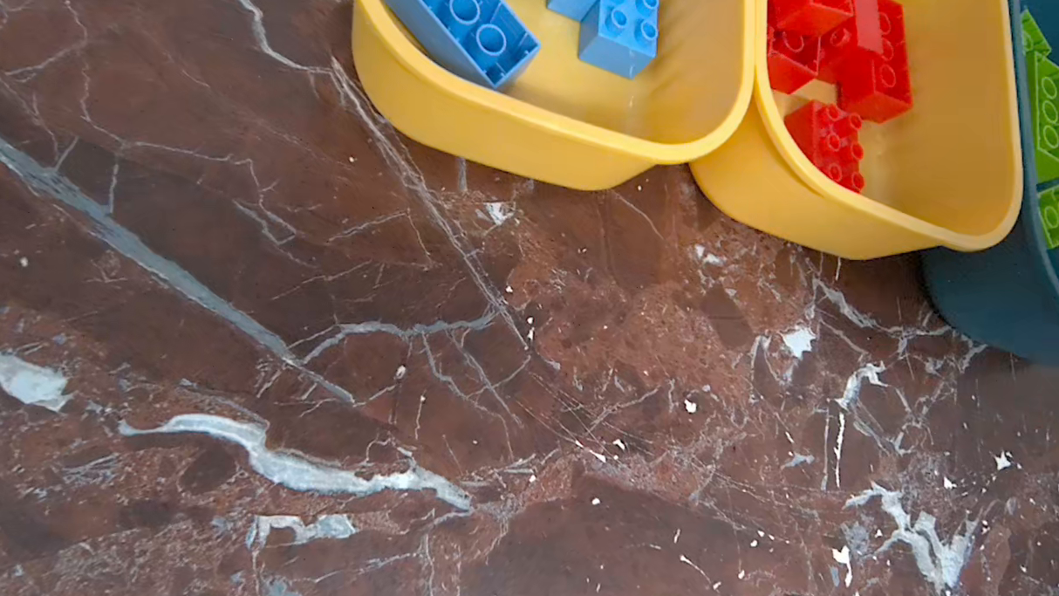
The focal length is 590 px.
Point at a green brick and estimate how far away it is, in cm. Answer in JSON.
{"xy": [1050, 83], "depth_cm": 34.8}
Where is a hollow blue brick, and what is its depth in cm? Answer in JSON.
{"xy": [619, 25], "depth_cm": 26.8}
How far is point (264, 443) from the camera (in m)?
0.212
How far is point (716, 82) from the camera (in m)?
0.241
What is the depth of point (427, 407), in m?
0.234
